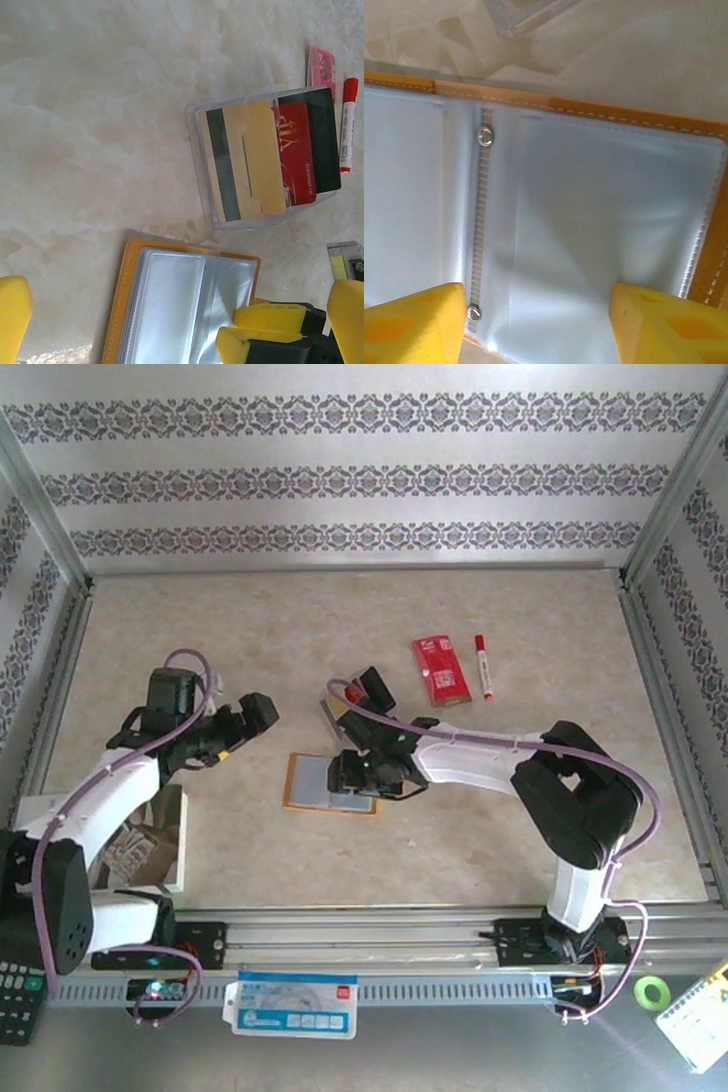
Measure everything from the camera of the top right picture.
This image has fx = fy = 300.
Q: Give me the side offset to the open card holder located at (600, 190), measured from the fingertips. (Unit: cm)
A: 1.7 cm to the right, more or less.
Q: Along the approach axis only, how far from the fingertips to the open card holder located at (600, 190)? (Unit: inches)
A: 0.3 in or so.
